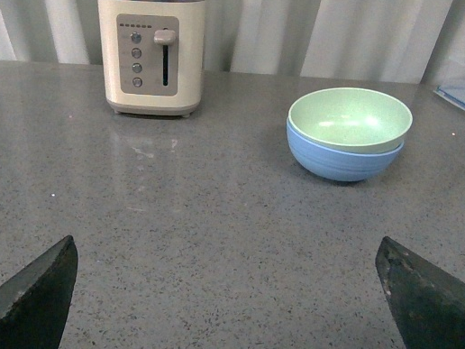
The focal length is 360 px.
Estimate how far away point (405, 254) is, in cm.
8.9
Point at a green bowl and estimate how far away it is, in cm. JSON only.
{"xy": [351, 119], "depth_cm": 47.3}
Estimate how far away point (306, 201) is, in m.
0.39
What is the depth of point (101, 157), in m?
0.46
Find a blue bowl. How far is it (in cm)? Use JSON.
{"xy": [335, 164], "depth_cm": 38.8}
